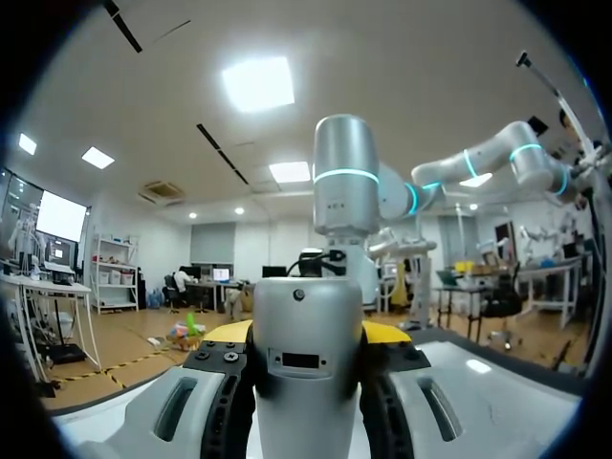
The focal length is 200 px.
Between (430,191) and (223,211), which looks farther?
(223,211)

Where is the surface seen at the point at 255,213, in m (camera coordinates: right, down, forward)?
(-1.329, -0.544, 4.762)

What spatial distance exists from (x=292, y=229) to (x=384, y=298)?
2.755m

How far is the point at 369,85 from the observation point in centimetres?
152.9

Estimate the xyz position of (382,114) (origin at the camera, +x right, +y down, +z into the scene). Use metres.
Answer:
(0.816, -1.399, 1.918)

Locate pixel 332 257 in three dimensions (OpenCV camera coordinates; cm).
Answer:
(2.4, 2.4, 22.4)

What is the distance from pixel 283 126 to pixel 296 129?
17.0 cm

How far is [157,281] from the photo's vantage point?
3875mm

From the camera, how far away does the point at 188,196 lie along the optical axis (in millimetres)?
3727

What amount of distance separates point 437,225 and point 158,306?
7.404m

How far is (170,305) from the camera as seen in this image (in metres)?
3.815

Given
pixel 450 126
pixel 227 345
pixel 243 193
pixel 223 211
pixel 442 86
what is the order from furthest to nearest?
pixel 223 211 → pixel 243 193 → pixel 450 126 → pixel 442 86 → pixel 227 345

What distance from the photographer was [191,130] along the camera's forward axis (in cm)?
194.2

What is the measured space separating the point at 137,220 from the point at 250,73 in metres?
4.321

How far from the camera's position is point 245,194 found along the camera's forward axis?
3.983 m

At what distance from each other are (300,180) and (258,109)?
5.745 ft

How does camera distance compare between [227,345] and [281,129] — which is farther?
[281,129]

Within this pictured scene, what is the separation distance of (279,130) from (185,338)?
272.1cm

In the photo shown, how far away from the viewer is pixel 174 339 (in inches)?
67.71

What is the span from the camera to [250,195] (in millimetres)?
3986

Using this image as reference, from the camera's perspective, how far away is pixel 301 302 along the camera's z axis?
72 millimetres

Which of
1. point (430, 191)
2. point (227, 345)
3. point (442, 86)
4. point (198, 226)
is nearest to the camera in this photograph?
point (227, 345)

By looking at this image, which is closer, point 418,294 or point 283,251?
point 418,294
